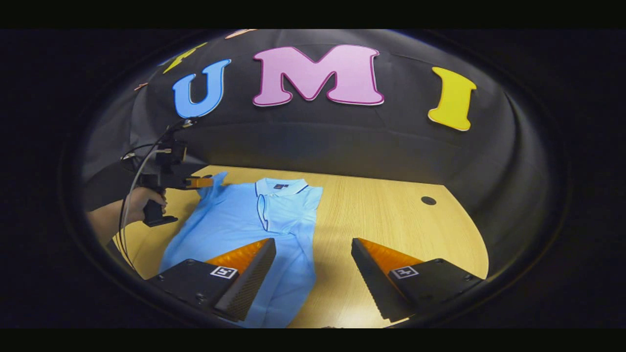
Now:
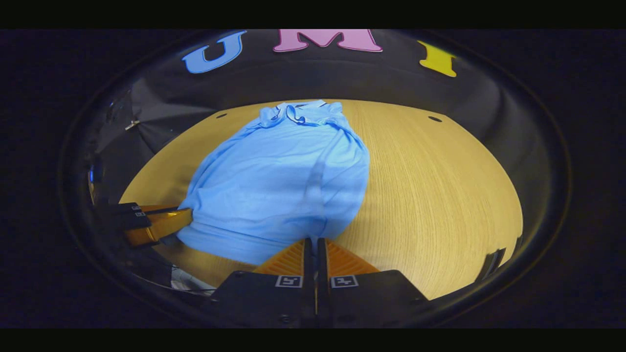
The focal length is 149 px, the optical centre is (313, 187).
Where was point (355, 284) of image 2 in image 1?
on the gripper
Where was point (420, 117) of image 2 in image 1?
[410, 198]
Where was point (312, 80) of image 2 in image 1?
[292, 152]
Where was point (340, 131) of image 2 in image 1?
[299, 250]
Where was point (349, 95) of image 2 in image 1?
[333, 170]
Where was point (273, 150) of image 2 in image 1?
hidden
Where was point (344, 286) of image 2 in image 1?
on the gripper
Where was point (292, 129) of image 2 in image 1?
[248, 236]
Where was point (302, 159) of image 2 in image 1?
hidden
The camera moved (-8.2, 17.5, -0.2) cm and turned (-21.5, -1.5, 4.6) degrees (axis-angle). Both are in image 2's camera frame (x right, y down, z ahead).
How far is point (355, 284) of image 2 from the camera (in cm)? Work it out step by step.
Match in image 1: it moves with the camera, so can't triangulate
Estimated depth ~ 6.1 cm
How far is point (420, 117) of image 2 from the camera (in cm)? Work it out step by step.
Match in image 1: (410, 198)
Lens distortion: too large to triangulate
Estimated depth ~ 40.3 cm
